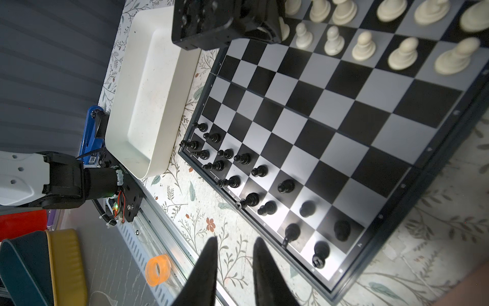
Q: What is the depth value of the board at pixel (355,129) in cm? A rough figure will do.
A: 15
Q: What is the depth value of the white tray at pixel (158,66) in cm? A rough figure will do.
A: 35
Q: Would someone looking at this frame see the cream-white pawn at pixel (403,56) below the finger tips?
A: no
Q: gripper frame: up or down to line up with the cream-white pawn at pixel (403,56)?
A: up
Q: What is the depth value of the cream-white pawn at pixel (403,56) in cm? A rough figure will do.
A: 13
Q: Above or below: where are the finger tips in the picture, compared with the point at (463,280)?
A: above
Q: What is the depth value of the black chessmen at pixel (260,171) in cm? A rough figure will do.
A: 18
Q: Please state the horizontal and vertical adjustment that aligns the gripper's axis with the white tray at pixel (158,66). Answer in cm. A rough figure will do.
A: 15 to the left, 7 up
